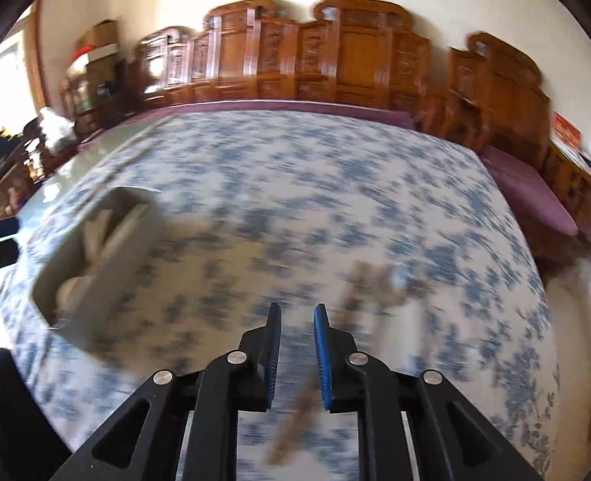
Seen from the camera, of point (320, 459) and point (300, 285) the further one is point (300, 285).
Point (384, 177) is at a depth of 37.2 centimeters.
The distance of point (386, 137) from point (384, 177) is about 19.7 centimeters.
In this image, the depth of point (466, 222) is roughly 30.0 centimeters.
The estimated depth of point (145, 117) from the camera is 123.5 centimeters.
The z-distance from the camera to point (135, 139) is 57.9 centimeters.
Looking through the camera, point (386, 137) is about 50.1 centimeters away.
